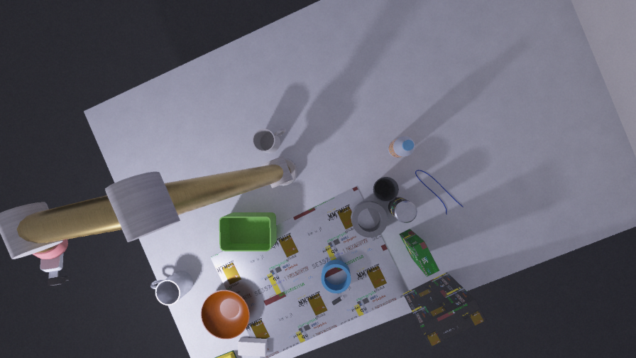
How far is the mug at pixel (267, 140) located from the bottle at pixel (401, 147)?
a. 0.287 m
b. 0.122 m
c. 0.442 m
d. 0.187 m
c.
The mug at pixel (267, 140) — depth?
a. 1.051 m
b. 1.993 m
a.
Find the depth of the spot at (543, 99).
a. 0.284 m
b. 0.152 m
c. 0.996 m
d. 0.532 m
c.
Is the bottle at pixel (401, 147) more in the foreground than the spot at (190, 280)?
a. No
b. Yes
b.
